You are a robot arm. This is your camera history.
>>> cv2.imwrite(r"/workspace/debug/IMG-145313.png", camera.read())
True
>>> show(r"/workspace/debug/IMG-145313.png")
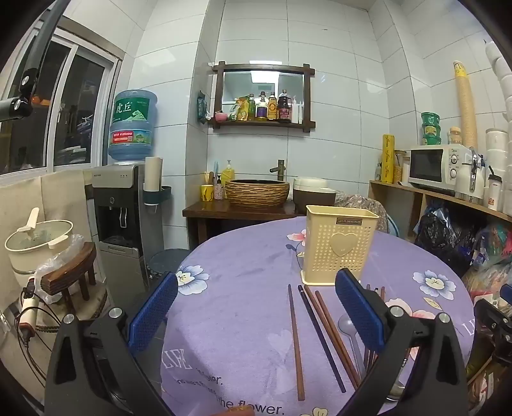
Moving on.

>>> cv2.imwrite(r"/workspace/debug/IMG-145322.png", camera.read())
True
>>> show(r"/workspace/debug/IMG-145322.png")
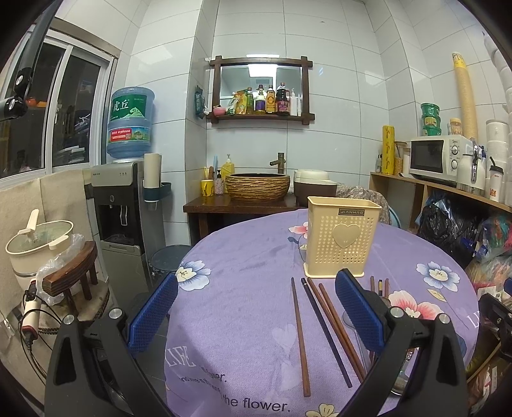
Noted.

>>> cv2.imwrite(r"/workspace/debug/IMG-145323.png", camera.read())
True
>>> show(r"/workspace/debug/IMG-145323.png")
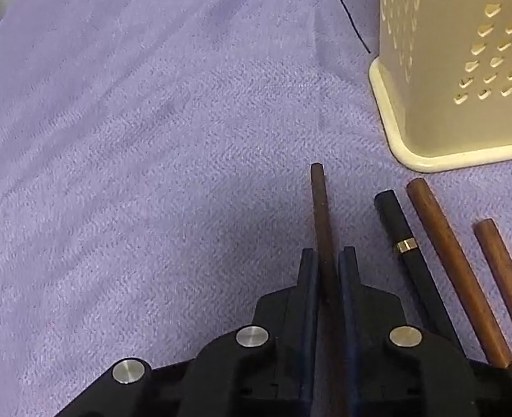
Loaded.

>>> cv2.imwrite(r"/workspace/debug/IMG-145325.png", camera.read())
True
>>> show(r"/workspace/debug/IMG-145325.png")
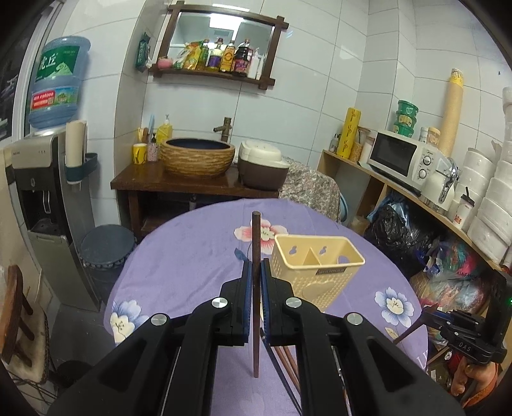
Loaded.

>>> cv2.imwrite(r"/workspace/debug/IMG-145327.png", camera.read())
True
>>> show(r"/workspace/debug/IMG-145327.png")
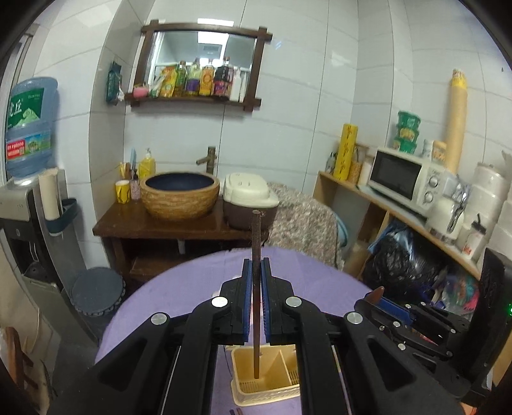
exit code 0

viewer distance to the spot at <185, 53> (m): 0.780
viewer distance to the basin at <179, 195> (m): 0.711
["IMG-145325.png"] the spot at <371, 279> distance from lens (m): 0.461
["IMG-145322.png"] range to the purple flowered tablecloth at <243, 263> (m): 0.430
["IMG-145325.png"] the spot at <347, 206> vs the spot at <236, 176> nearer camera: spot at <236, 176>
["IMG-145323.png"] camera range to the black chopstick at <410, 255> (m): 0.120
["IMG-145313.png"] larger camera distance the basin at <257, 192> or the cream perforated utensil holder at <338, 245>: basin
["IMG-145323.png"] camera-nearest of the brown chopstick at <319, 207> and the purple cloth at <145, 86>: brown chopstick
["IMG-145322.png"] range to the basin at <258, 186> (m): 1.001
